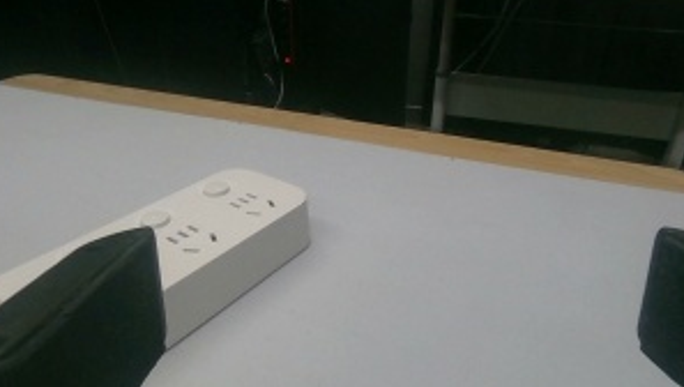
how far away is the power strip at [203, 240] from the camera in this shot about 246 millimetres
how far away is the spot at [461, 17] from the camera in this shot about 1931 millimetres
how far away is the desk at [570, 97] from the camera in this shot about 1742 millimetres
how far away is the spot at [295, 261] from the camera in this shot about 284 millimetres
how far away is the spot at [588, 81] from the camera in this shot about 1896 millimetres
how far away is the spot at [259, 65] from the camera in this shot about 2034 millimetres
